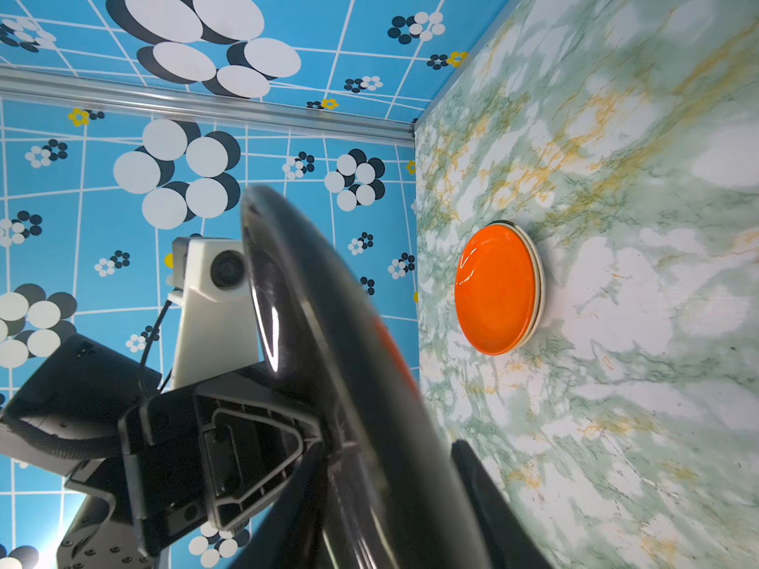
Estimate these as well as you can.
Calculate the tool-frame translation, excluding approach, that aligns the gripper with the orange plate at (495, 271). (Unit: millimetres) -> Right 141 mm; down 81 mm.
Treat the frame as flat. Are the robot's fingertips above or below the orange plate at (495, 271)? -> Below.
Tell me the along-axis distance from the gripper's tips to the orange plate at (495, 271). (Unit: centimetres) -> 29.5 cm.
